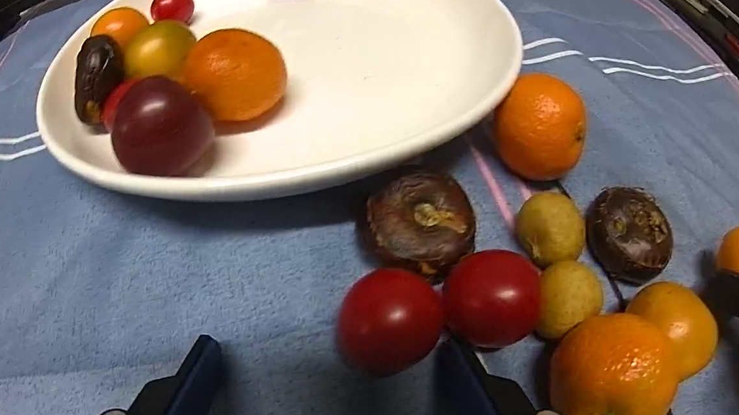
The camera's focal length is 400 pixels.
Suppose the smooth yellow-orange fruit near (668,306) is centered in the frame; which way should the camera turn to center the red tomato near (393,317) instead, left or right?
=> left
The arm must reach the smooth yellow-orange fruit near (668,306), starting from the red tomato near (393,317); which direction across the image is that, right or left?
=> right
